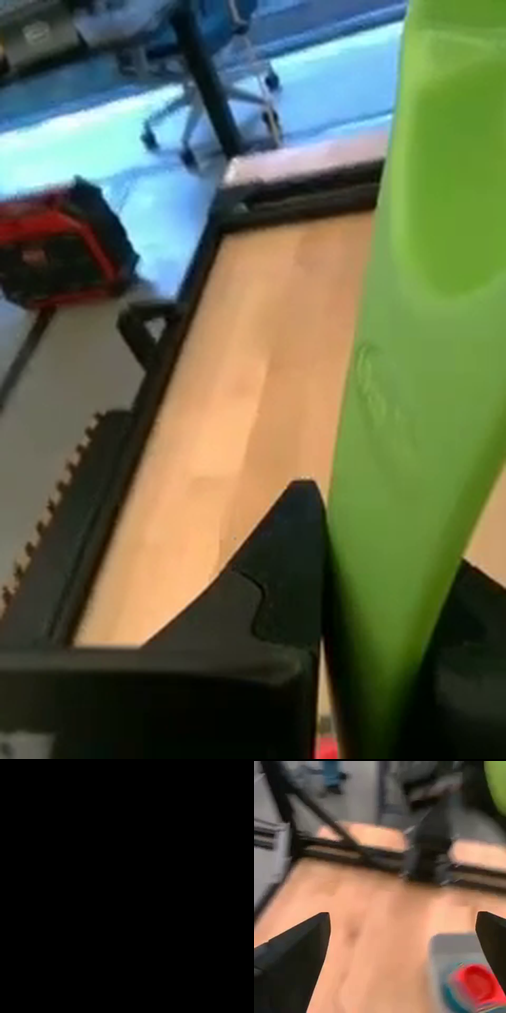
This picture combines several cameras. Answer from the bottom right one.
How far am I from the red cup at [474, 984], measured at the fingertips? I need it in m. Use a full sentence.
The red cup at [474, 984] sits 0.345 meters from the gripper's fingertips.

